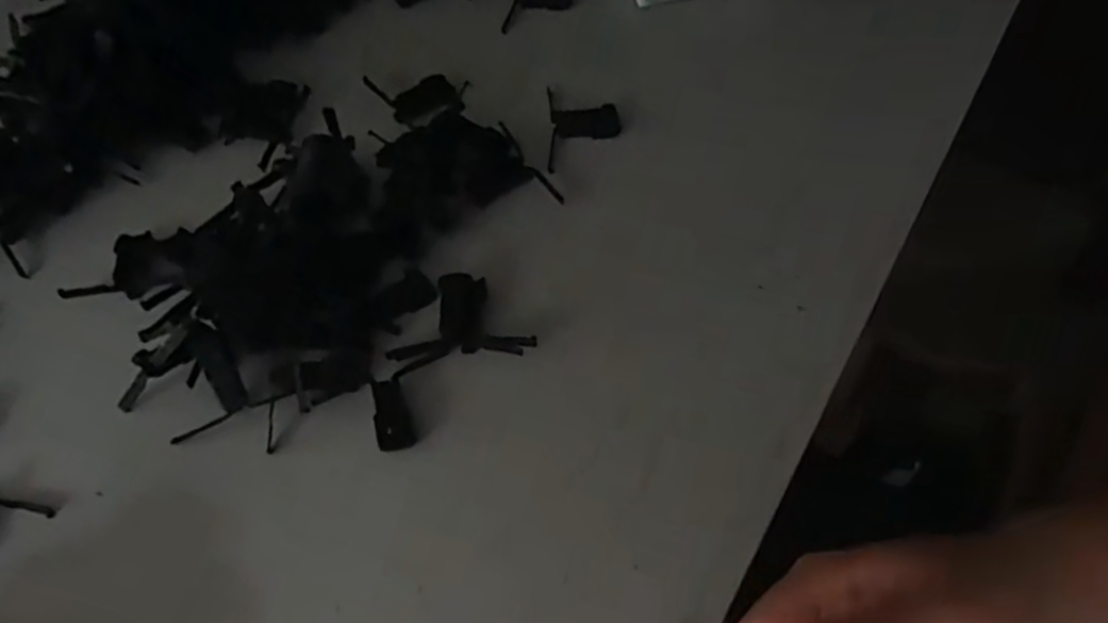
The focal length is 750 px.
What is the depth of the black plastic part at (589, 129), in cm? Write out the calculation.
Opposite edges: (548, 87), (548, 173)
Actual size ≈ 5.9 cm
Apparent size = 173 − 87 = 86 px
Distance from the camera = focal length × actual size ÷ apparent size = 750 × 5.9 ÷ 86 = 51.5 cm
